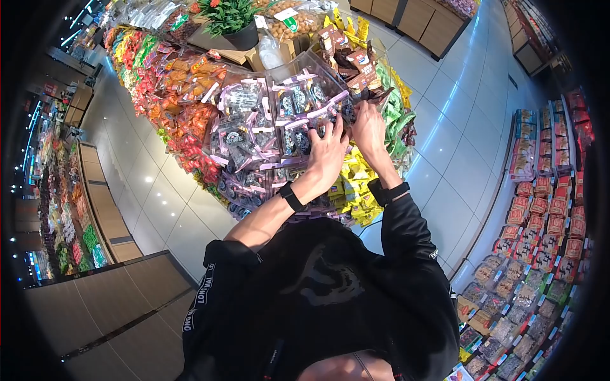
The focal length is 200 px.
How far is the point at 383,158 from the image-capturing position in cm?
40.2

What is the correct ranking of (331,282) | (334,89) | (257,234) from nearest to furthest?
(331,282) → (257,234) → (334,89)

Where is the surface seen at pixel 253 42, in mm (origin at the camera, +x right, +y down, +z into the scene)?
(-132, -392, 393)

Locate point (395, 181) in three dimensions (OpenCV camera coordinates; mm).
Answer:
(203, -19, 394)

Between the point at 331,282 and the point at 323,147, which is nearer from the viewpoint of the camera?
the point at 331,282

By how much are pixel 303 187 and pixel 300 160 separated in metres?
0.12

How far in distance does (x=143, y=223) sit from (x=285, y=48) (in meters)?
2.69

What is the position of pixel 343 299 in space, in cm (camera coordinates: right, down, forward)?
(6.2, 16.8, 26.0)

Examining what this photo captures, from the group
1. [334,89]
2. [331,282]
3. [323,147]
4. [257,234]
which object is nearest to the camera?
[331,282]

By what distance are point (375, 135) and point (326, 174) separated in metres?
0.15

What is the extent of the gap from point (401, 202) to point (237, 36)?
1.813 feet

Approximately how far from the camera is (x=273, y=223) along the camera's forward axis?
0.38 m

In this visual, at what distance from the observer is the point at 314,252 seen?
1.321ft

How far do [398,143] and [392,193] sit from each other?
38.1 cm

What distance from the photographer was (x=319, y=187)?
389mm

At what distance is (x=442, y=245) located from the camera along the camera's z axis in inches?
57.59

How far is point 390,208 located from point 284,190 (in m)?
0.24

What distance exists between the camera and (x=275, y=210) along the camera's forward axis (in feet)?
1.23

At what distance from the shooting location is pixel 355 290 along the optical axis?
28.2cm

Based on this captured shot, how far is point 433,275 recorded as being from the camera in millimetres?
275

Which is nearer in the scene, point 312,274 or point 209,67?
point 312,274

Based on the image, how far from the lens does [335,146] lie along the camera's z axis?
0.41m
